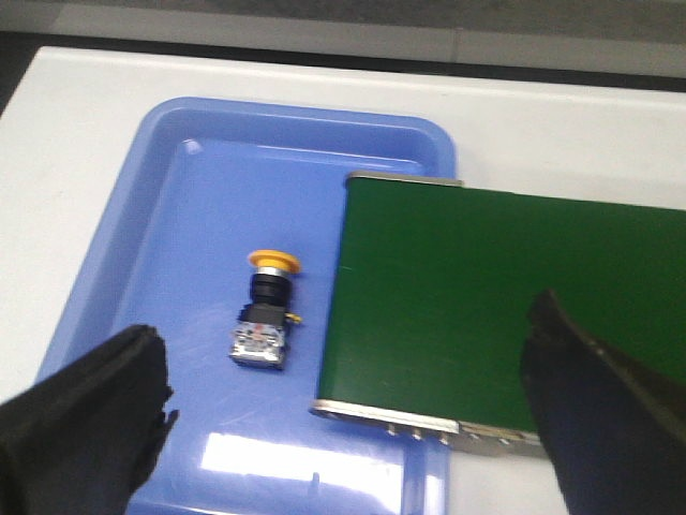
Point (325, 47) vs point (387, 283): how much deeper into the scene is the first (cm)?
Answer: about 17.9cm
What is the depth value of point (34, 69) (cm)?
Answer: about 52.1cm
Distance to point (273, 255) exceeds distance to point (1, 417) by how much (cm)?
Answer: about 29.9cm
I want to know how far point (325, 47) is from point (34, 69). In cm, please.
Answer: about 28.7cm
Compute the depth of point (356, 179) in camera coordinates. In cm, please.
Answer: about 35.8cm
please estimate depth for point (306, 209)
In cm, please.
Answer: about 42.3cm
